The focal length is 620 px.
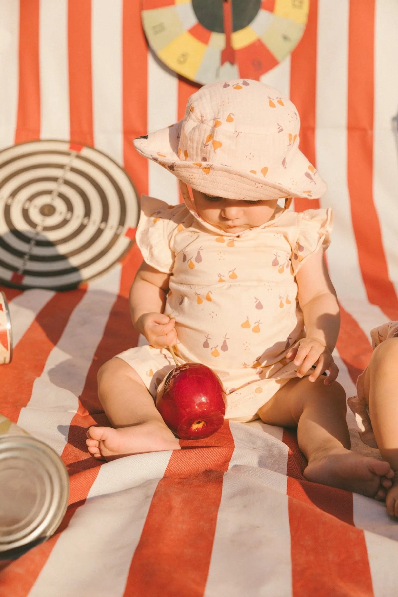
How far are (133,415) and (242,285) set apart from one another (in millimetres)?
306

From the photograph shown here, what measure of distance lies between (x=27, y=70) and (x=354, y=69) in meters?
1.05

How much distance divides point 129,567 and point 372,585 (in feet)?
0.84

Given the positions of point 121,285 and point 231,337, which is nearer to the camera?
point 231,337

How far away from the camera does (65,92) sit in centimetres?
202

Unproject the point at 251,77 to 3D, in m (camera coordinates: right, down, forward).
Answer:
(0.16, -0.70, 1.94)

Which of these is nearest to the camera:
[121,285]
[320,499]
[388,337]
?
[320,499]

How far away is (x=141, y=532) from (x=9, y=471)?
0.17 m

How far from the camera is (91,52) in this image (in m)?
2.00

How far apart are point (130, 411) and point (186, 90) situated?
51.3 inches

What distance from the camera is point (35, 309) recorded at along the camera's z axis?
5.55 ft

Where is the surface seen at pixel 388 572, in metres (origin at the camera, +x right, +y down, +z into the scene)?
(0.20, 0.29, 0.66)

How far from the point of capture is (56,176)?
6.43ft

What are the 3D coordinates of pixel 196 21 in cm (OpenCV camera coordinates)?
(-1, -86, 192)

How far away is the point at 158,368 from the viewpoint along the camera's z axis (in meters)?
1.13

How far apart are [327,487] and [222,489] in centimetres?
16

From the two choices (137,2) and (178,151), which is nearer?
(178,151)

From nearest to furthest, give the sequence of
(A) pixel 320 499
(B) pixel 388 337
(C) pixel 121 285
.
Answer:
(A) pixel 320 499
(B) pixel 388 337
(C) pixel 121 285

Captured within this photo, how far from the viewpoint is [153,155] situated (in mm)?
1101

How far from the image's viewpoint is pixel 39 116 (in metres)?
2.01

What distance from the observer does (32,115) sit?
2.01 metres

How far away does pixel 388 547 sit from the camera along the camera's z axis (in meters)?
0.68
